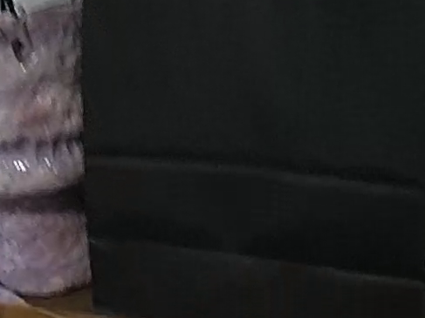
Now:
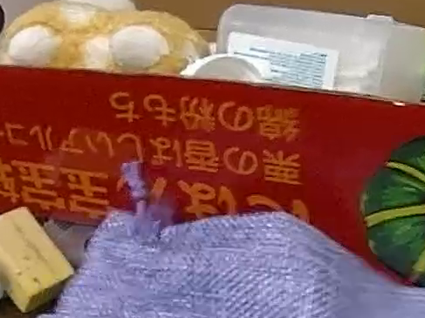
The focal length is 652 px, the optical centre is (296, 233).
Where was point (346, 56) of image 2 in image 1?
out of view
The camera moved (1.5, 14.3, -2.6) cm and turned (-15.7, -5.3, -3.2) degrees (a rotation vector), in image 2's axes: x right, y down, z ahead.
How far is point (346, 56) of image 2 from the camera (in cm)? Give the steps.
In image 1: out of view, so can't triangulate
Depth ≈ 26.6 cm
